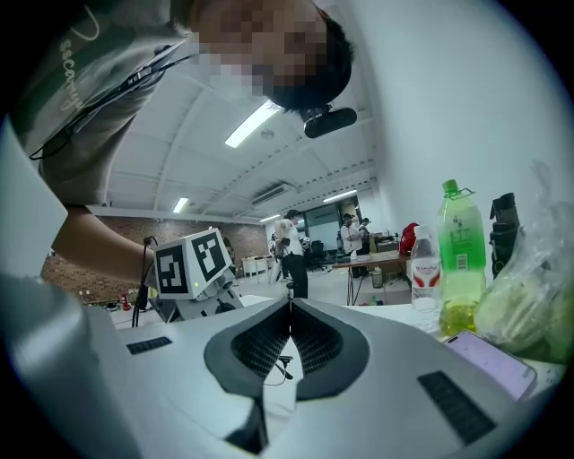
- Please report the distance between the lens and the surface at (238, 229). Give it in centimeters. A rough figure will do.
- I'd estimate 504 centimeters.
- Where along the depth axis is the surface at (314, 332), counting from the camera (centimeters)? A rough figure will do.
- Around 7 centimeters.
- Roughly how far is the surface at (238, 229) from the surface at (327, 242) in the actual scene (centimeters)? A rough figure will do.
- It comes to 344 centimeters.
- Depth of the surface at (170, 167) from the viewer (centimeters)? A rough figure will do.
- 206 centimeters from the camera.
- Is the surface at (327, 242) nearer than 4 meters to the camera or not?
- no
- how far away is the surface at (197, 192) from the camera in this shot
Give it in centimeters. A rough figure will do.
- Its depth is about 328 centimeters.
